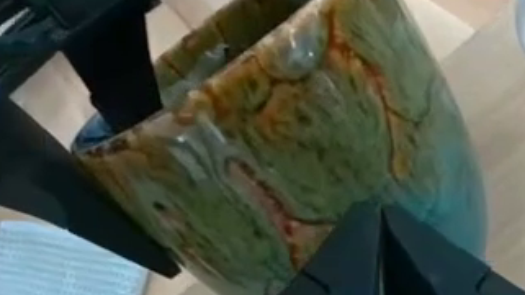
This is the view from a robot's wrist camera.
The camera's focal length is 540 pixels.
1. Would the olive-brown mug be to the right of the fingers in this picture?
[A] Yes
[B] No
[B] No
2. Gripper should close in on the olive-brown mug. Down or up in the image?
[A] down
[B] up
[B] up
